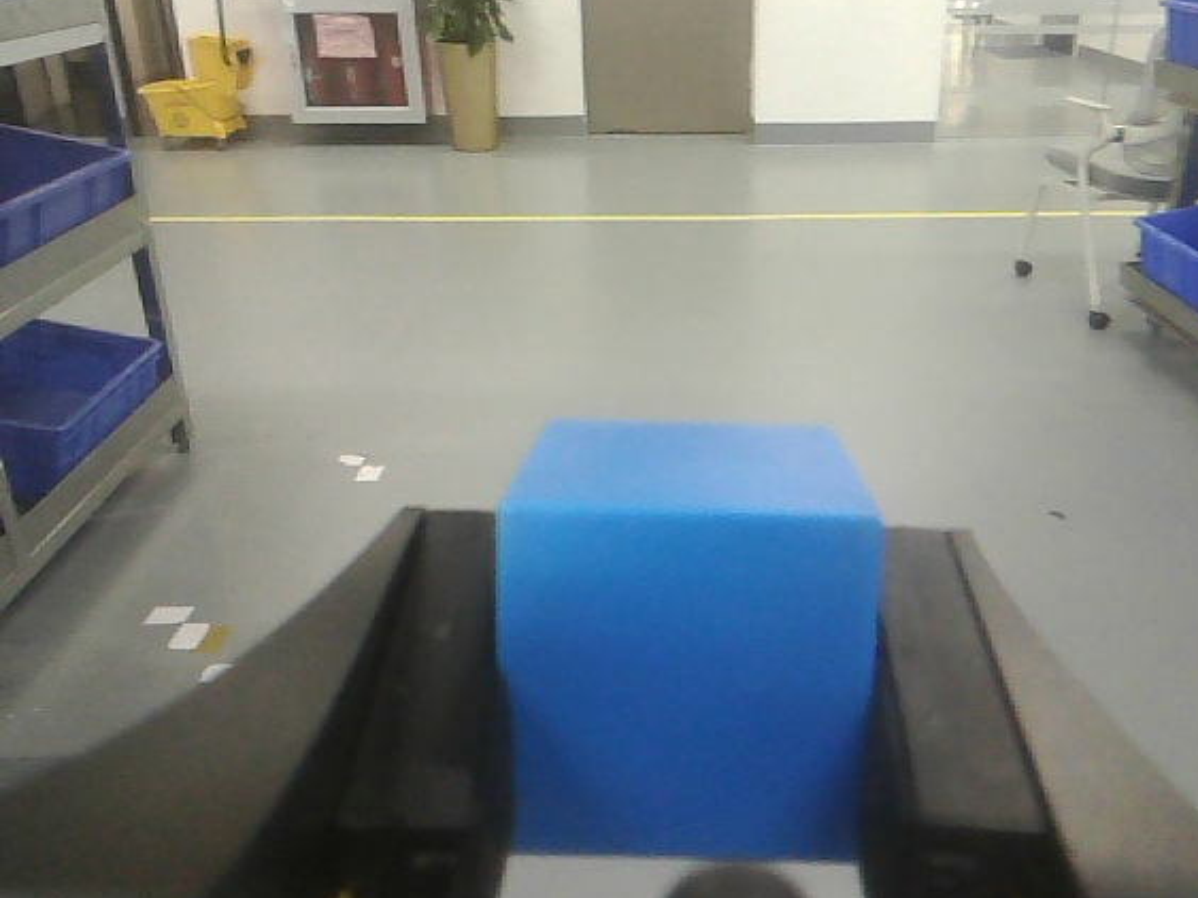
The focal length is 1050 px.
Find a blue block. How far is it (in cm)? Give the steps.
Location: (692, 569)
Opposite edges: (498, 635), (874, 645)
Apparent span = √((874 - 498)² + (645 - 635)²) = 376 px
Real span ≈ 3.4 cm
Depth = focal length · real span / apparent span = 1050 · 3.4 / 376 = 9.5 cm
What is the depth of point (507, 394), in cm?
254.8
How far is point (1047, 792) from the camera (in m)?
0.07
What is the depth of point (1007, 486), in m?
2.12
